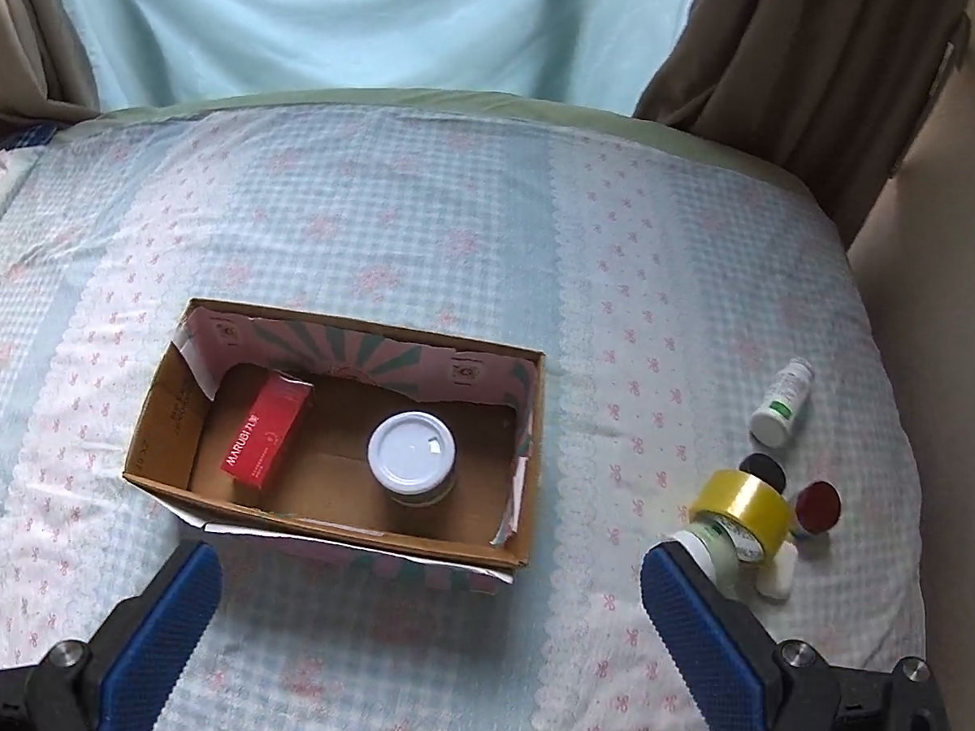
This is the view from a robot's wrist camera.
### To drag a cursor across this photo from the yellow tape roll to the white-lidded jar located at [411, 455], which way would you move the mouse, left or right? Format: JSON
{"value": "left"}

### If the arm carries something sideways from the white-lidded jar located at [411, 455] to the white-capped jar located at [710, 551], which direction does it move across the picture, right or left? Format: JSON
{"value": "right"}

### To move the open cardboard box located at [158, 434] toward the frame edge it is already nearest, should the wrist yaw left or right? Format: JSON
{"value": "right"}

